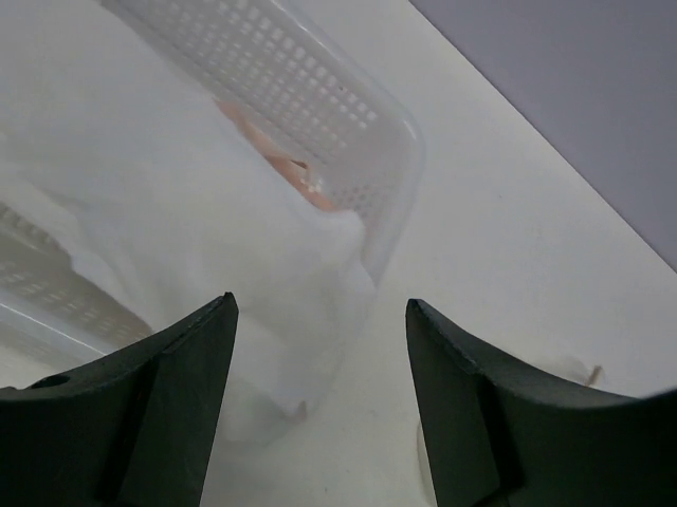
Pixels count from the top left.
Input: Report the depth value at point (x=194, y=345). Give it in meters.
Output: around 0.107 m
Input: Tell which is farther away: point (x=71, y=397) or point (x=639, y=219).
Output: point (x=639, y=219)
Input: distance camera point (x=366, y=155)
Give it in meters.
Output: around 0.355 m
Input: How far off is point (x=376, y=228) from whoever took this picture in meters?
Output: around 0.304 m
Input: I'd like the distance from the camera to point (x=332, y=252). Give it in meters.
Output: around 0.252 m
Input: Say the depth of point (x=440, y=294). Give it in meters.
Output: around 0.450 m
